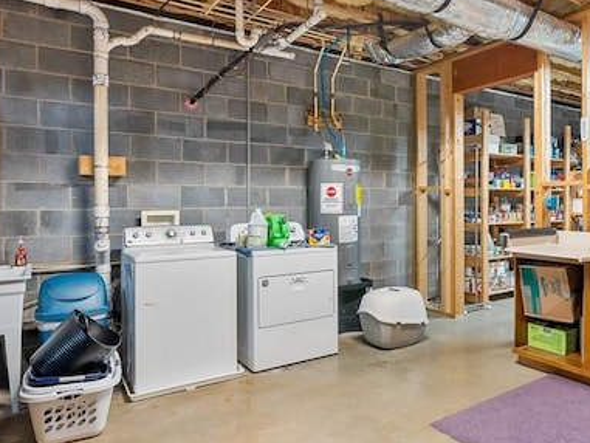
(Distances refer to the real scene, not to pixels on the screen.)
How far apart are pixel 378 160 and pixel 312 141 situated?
819 mm

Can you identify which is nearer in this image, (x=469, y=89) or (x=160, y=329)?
(x=160, y=329)

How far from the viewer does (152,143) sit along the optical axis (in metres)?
3.87

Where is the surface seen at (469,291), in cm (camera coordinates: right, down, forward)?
(194, 77, 507)

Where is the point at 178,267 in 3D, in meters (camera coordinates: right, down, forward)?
(-0.72, 0.28, 3.16)

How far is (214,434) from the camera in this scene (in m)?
2.58

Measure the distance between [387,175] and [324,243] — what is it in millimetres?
1578

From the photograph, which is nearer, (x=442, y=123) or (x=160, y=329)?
(x=160, y=329)

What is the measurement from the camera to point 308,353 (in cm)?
361

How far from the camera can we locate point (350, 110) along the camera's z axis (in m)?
4.71

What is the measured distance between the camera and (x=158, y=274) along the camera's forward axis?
3112 mm

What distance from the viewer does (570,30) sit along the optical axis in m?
3.39

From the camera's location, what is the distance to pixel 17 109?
348cm

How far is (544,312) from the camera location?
3232 millimetres

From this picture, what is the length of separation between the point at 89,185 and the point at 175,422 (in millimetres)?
1852

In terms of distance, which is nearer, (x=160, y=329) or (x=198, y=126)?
(x=160, y=329)

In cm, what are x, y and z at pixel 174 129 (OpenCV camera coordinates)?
(-94, -74, 394)

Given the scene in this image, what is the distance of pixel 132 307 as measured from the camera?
314cm

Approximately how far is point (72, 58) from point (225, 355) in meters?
2.36

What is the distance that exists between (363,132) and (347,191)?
0.85 metres

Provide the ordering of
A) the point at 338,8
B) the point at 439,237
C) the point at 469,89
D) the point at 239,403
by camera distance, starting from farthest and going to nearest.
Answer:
the point at 439,237 > the point at 469,89 > the point at 338,8 > the point at 239,403

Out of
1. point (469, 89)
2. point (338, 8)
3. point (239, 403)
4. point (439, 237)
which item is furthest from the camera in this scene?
point (439, 237)

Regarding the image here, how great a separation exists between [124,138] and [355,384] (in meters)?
2.46
